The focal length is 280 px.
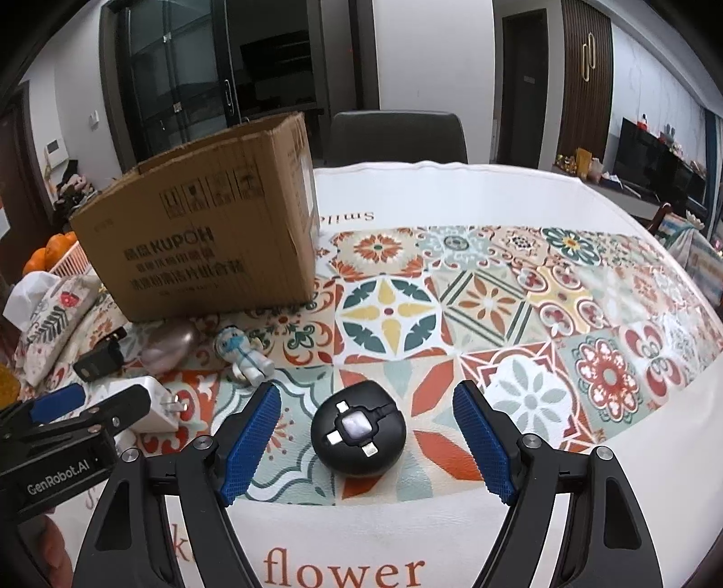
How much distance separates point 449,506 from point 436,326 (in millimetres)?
136

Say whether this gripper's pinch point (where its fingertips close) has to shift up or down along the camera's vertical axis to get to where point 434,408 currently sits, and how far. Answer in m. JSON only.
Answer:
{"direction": "down", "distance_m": 0.026}

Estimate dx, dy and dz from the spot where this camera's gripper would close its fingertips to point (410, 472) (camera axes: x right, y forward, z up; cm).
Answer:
(2.5, 1.2, -5.7)

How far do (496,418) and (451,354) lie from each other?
0.12 metres

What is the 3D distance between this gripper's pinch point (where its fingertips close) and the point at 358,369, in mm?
67

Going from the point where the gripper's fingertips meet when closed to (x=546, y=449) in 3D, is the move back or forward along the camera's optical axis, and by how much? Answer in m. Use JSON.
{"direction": "back", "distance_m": 0.066}

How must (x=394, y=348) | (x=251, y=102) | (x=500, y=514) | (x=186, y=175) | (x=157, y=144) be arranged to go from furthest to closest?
(x=251, y=102), (x=157, y=144), (x=394, y=348), (x=186, y=175), (x=500, y=514)

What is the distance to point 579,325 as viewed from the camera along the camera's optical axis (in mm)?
205

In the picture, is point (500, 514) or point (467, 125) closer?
point (500, 514)

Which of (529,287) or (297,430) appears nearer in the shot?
(297,430)

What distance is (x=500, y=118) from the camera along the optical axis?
2.56 meters

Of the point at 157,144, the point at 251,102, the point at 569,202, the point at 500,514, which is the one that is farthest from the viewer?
the point at 251,102

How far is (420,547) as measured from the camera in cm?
10.8

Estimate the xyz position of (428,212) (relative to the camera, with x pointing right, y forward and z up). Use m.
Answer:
(0.085, 0.360, 0.136)

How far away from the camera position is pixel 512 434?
0.243 ft

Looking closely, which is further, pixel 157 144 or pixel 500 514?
pixel 157 144

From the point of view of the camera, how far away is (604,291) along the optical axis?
0.765 feet

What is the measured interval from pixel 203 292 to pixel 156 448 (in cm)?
14.0

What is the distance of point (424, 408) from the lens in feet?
0.56

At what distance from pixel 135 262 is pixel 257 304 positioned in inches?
4.94

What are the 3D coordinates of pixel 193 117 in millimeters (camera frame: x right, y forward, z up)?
(-952, 1031, 1069)

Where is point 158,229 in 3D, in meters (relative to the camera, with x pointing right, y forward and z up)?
(-0.160, 0.164, 0.063)

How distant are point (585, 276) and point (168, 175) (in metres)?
0.41

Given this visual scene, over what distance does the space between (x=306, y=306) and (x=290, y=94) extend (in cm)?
340.6

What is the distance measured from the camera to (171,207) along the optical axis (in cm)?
15.4

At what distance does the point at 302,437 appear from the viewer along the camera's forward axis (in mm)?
161

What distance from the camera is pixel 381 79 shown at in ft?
3.12
